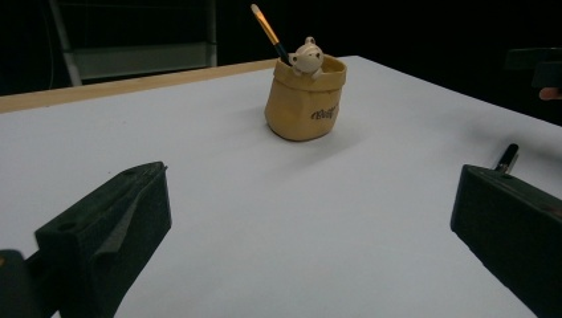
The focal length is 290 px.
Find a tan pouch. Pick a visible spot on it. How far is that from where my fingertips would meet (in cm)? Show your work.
Where the fingertips would meet: pixel (306, 178), depth ~ 11.4 cm
Tan pouch: pixel (302, 101), depth ~ 29.4 cm
Forward = object depth - fingertip depth = 29.4 - 11.4 = 18.0 cm
Right of the fingertips ~ 1.2 cm
Down from the fingertips ~ -6.7 cm
Distance = sqrt(forward**2 + right**2 + down**2) = sqrt(18.0**2 + 1.2**2 + (-6.7)**2) = 19.2 cm
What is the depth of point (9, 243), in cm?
18.0
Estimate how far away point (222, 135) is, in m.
0.316
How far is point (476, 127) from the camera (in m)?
0.414
